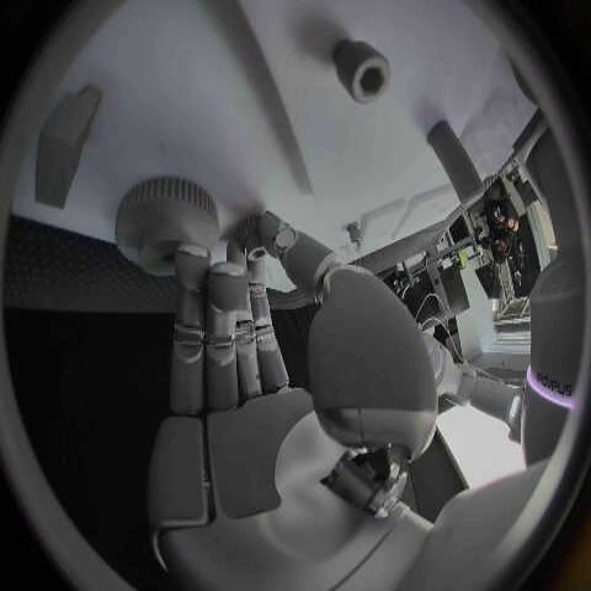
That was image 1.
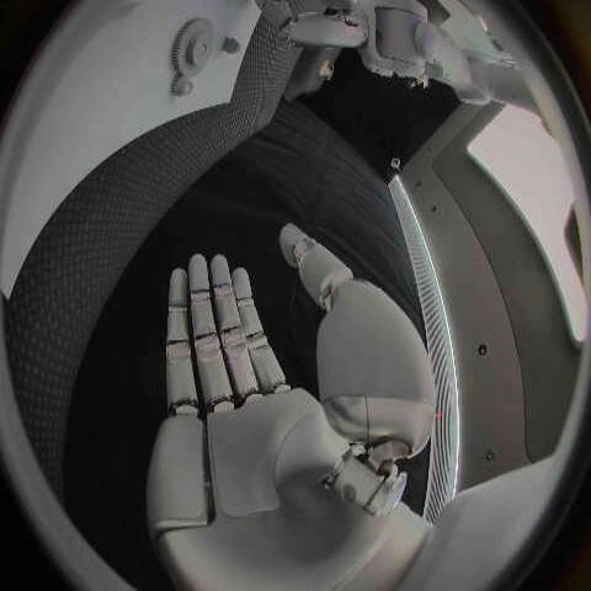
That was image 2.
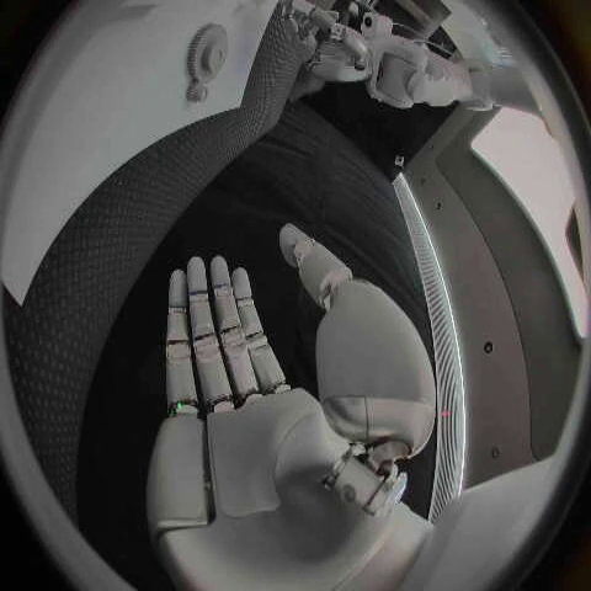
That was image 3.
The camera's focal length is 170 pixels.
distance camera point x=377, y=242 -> Around 118.3 centimetres.
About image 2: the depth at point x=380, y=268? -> Roughly 112.1 centimetres.
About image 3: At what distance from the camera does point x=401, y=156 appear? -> It's roughly 209.4 centimetres from the lens.
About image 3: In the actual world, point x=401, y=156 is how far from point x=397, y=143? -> Approximately 19.8 centimetres.
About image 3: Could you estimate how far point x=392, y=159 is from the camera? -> Somewhere near 214.9 centimetres.
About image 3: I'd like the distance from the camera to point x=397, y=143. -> The depth is 201.3 centimetres.
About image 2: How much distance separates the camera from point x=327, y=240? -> 93.1 centimetres.
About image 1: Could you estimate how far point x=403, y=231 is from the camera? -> It's roughly 22.5 centimetres from the lens.
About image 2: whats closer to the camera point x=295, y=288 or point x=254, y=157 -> Point x=295, y=288 is nearer.
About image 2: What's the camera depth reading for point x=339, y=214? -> It's 111.6 centimetres away.
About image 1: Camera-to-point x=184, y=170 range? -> Roughly 6.0 centimetres from the viewpoint.
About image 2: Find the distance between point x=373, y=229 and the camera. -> It's about 132.2 centimetres away.
